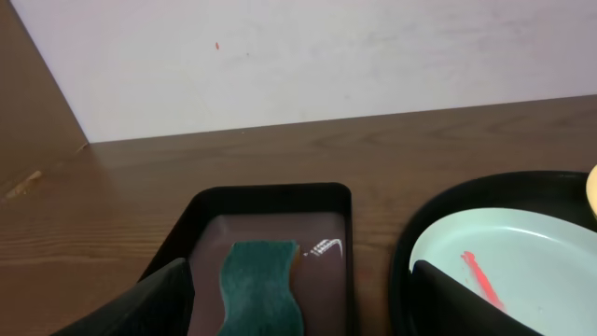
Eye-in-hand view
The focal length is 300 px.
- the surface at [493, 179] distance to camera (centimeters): 35.1
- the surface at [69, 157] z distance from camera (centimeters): 63.8
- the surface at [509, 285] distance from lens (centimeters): 25.3
